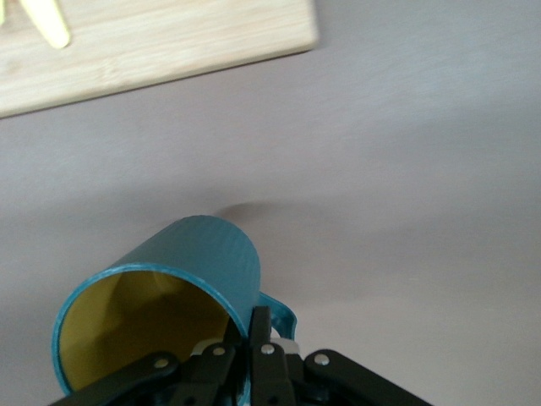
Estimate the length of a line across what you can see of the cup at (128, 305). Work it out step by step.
Real size ≈ 9.8 cm
Endpoints: (55, 323), (260, 273)
Size in the image = √((260 - 55)² + (323 - 273)²) = 211 px
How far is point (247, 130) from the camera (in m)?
0.245
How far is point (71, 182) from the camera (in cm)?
25.5
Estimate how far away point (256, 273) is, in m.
0.184
